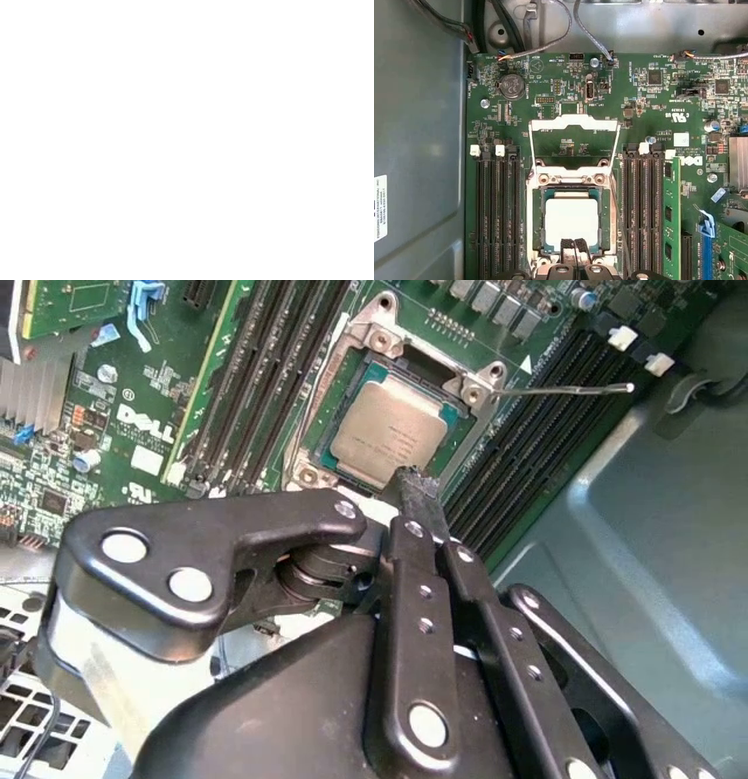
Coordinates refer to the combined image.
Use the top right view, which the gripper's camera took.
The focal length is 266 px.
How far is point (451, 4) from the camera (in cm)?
19.5
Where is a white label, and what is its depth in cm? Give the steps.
Pixel: (375, 210)
Edges: (374, 177), (374, 242)
Apparent size = 242 − 177 = 65 px
Real size ≈ 3.0 cm
Depth = focal length × real size ÷ apparent size = 266 × 3.0 ÷ 65 = 12.3 cm
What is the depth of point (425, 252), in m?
0.164
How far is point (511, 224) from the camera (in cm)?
22.2
